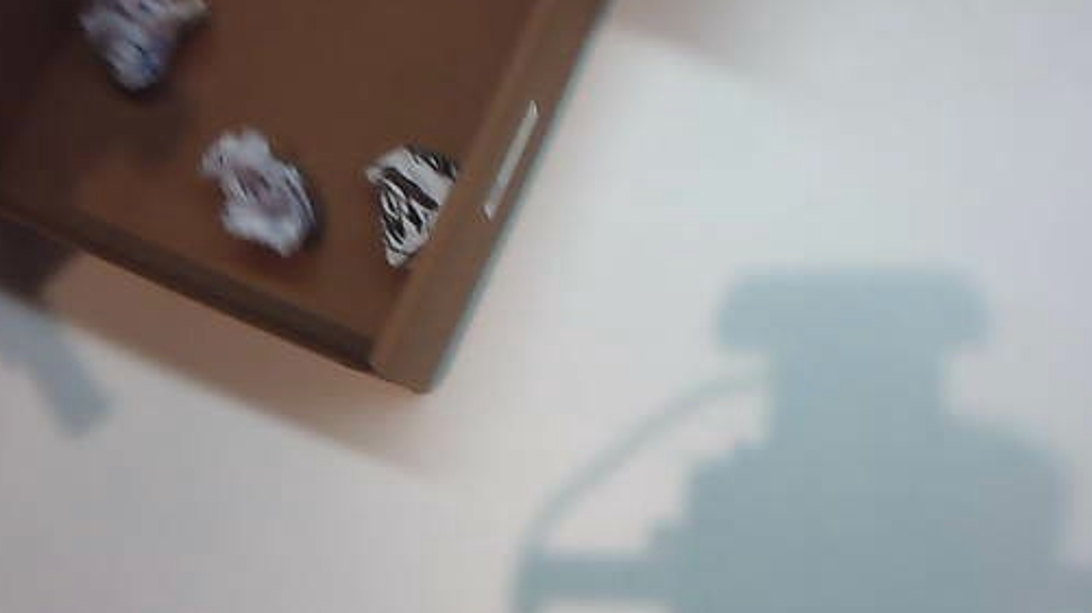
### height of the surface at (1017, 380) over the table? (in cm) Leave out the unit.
0.0

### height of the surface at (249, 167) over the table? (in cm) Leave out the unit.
2.3

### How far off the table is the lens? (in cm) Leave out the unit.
36.6

